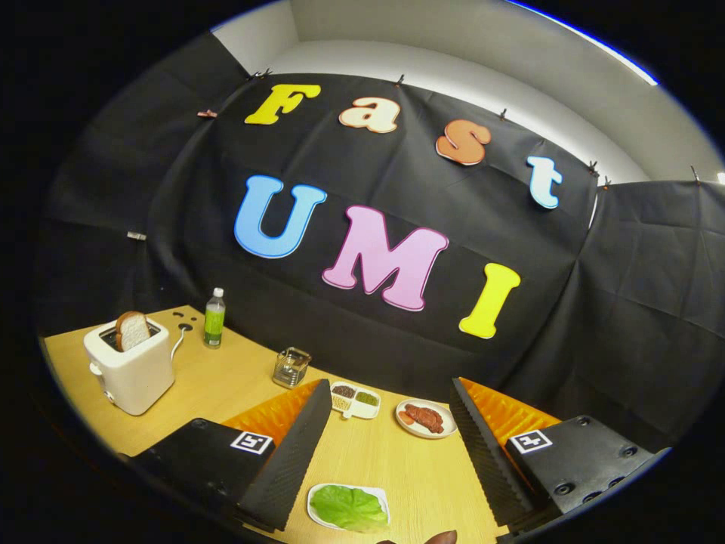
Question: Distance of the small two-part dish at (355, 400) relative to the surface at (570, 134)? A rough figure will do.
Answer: 1581 millimeters

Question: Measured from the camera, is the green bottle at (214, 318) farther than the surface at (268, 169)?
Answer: no

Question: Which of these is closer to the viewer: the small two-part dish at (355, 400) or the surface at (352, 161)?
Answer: the small two-part dish at (355, 400)

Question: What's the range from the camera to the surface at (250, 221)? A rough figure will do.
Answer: 818 millimeters

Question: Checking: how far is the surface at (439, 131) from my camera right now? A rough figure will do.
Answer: 739 millimeters

